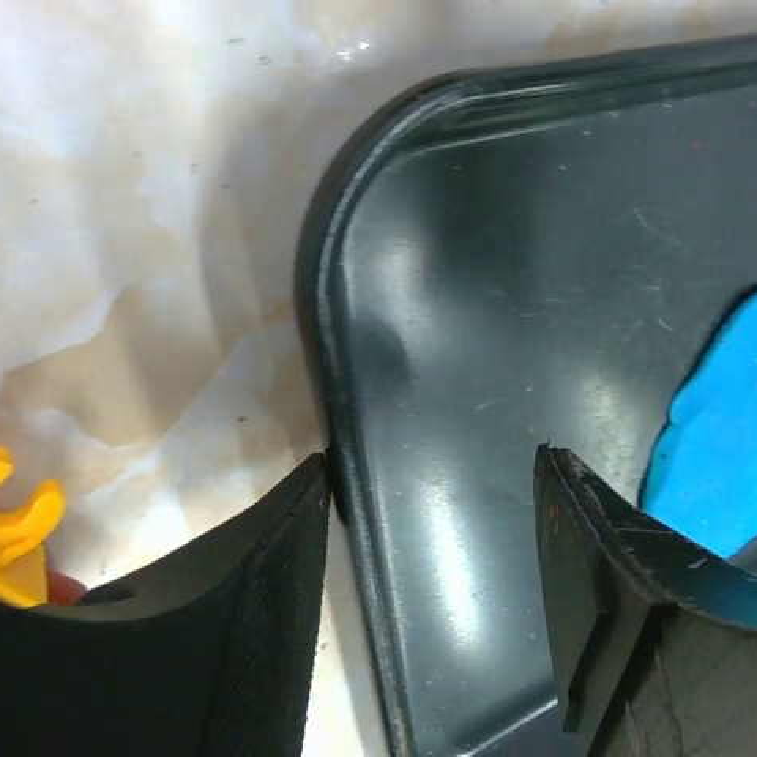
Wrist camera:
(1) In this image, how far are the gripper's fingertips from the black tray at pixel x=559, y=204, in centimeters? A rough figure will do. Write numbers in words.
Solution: seven centimetres
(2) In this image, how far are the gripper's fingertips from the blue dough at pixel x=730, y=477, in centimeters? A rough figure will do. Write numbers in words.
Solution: fifteen centimetres
